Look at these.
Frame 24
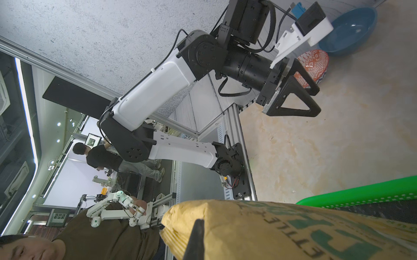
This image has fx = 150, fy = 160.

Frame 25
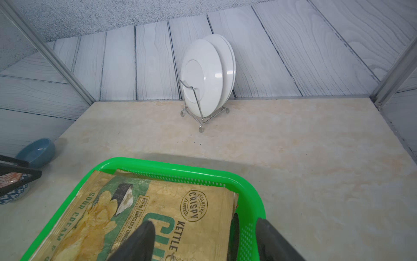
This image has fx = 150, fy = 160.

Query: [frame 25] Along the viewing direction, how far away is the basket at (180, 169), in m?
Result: 0.292 m
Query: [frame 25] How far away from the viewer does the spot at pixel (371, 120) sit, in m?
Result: 0.390 m
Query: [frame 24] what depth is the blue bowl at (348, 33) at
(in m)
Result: 0.400 m
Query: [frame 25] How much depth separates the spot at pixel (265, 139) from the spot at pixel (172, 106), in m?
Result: 0.170 m
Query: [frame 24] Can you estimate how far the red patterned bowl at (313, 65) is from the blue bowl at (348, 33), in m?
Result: 0.111 m
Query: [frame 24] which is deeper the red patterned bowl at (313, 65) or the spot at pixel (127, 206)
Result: The spot at pixel (127, 206)
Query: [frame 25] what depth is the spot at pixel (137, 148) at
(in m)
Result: 0.473 m
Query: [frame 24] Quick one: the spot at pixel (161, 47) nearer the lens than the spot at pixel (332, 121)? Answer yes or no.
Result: No
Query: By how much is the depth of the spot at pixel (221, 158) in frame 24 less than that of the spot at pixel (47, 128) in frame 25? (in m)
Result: 0.137 m
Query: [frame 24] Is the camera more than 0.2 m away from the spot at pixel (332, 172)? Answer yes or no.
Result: Yes
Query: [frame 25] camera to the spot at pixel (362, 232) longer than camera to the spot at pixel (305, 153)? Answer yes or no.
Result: No
